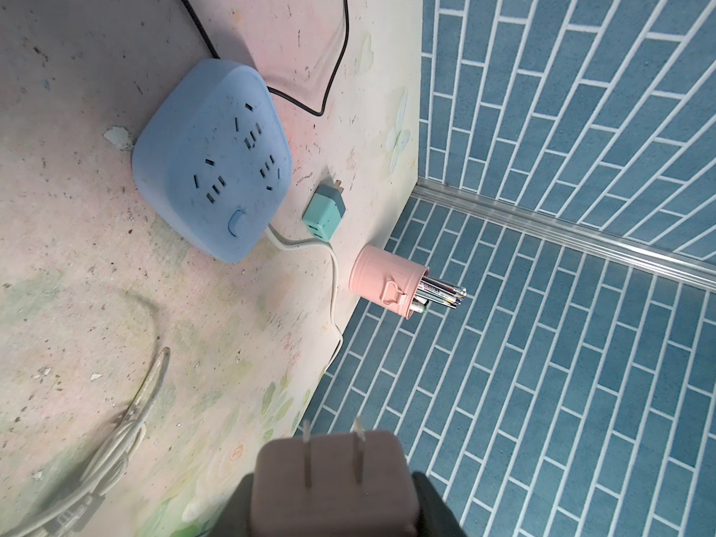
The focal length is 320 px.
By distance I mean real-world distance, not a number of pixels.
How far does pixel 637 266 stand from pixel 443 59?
1.699ft

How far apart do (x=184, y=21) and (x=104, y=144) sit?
0.08 m

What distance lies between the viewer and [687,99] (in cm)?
43.7

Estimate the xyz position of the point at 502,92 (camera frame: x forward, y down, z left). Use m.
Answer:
(0.527, -0.246, -0.215)

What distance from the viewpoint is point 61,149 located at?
14.2 cm

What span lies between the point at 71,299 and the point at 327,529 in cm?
18.2

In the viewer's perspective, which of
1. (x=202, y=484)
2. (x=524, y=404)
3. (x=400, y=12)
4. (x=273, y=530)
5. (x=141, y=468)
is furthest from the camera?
(x=524, y=404)

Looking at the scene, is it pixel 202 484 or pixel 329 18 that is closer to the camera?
pixel 329 18

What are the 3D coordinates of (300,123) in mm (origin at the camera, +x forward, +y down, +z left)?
(296, -120, 53)

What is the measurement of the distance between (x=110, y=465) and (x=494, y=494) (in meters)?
0.60

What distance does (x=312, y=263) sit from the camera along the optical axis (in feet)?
1.36

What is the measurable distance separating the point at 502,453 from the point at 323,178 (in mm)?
555

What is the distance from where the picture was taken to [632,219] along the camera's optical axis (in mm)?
618

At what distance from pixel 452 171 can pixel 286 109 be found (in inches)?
20.31

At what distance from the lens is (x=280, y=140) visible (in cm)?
23.5

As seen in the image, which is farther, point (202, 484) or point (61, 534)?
point (202, 484)

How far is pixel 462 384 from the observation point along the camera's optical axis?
642mm

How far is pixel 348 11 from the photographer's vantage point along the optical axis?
305mm

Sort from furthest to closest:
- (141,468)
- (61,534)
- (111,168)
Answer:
1. (141,468)
2. (61,534)
3. (111,168)

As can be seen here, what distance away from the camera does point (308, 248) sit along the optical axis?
390 millimetres

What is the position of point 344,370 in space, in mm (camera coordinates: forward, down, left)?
(688, 209, 32)

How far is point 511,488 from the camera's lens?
56.8cm

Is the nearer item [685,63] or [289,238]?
[289,238]
